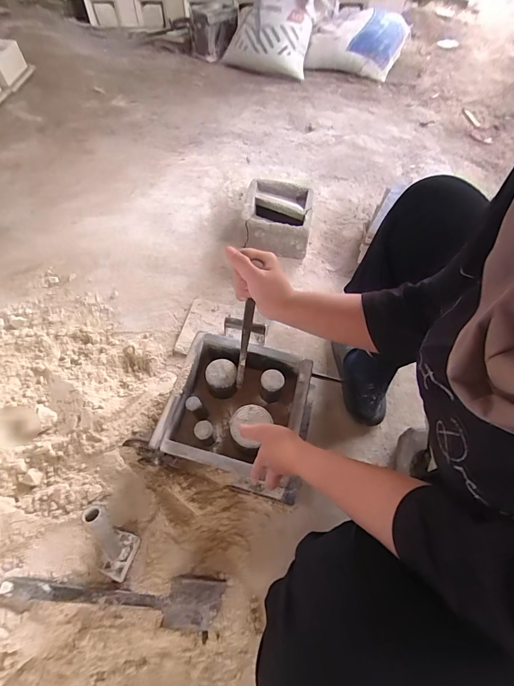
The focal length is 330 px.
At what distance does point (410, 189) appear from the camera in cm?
52.5

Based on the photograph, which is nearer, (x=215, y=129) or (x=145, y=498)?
(x=145, y=498)

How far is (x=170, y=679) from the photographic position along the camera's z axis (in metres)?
0.501

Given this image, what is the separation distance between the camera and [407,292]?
1.399 ft

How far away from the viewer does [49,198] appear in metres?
1.061

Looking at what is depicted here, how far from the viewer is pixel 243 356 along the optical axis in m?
0.583

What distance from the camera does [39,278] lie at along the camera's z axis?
0.888m

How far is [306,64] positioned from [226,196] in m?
1.392

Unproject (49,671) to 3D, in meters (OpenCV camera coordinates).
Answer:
(-0.287, 0.453, 0.462)

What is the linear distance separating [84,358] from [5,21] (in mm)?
2234

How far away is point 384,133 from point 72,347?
1478 mm

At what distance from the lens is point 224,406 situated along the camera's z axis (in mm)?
657

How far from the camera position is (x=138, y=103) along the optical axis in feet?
4.844

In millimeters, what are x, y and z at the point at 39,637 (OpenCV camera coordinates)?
(-300, 406, 460)

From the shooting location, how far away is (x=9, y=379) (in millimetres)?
662

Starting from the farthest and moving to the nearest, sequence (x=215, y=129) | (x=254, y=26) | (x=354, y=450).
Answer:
(x=254, y=26), (x=215, y=129), (x=354, y=450)

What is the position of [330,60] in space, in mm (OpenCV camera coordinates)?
(404, -1552, 1826)

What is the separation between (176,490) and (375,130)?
1587 millimetres

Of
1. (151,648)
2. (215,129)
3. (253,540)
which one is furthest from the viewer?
(215,129)

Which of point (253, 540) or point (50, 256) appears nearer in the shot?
point (253, 540)

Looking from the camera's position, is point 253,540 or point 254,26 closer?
point 253,540

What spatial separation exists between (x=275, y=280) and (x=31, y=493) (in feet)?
1.753

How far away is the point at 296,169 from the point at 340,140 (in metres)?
0.317
